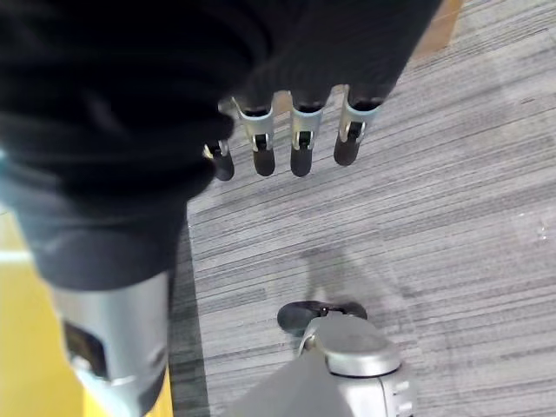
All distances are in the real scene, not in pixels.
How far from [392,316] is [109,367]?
552mm

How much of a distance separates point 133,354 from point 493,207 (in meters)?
0.63

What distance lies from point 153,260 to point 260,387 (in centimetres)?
19.8

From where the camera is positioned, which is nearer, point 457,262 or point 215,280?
point 457,262

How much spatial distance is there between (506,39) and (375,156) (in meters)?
0.34

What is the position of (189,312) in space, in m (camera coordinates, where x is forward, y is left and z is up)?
(0.679, 0.181, -0.218)

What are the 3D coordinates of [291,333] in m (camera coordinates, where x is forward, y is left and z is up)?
(0.574, -0.058, -0.228)

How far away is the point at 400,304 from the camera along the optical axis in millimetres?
524

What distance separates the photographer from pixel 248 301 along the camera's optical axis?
632mm

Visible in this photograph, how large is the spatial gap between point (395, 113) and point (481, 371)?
51.0 centimetres

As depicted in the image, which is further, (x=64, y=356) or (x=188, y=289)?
(x=188, y=289)

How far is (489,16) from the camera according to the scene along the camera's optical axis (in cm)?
56.2

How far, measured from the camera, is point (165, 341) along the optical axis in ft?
0.28

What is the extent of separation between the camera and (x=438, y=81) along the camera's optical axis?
576 mm

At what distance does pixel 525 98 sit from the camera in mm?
515

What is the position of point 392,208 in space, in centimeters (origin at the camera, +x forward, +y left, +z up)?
(56.0, -26.0, 3.1)

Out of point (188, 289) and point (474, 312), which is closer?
point (474, 312)

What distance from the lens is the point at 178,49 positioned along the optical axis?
0.05 meters

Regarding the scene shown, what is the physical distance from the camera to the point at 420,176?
21.79 inches

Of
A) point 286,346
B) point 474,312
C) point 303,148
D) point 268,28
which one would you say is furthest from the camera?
point 286,346

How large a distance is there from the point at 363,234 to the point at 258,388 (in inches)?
16.56

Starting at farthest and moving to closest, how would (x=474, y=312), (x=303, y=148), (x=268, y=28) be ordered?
1. (x=474, y=312)
2. (x=303, y=148)
3. (x=268, y=28)

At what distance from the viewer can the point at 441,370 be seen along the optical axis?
487mm
